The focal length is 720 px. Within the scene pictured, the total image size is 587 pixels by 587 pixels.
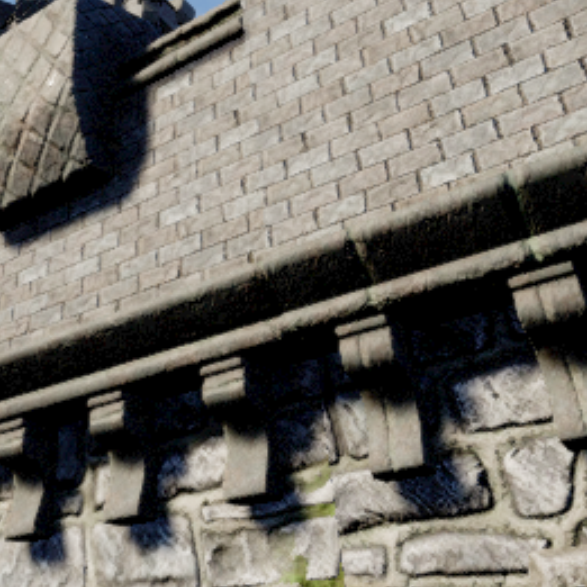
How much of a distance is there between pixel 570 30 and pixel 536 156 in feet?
2.56

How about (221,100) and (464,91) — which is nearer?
(464,91)

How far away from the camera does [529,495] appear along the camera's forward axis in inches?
155

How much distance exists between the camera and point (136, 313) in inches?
195

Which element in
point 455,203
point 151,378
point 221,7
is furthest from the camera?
point 221,7

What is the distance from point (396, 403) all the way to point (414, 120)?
5.52 feet

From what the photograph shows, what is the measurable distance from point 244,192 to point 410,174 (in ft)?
3.95

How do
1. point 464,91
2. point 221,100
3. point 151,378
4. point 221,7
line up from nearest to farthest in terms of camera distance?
point 464,91, point 151,378, point 221,100, point 221,7

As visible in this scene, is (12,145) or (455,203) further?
(12,145)

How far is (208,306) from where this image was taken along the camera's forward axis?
4.76 meters

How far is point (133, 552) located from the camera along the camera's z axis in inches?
197

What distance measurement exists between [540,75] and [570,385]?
1.68 meters

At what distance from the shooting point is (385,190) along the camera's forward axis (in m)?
4.33

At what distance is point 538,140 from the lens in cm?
397

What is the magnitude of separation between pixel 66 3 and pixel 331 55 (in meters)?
2.63

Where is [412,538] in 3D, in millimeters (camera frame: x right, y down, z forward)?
(620, 1314, 4136)

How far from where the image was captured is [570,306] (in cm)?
377

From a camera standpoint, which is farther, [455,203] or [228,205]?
[228,205]

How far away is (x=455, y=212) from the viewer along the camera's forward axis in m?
4.05

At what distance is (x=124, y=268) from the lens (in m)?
5.25

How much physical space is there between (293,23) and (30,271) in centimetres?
290

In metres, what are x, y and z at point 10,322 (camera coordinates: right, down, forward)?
(-2.34, 0.22, 5.70)

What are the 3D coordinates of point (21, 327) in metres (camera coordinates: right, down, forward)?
(-2.21, 0.26, 5.61)
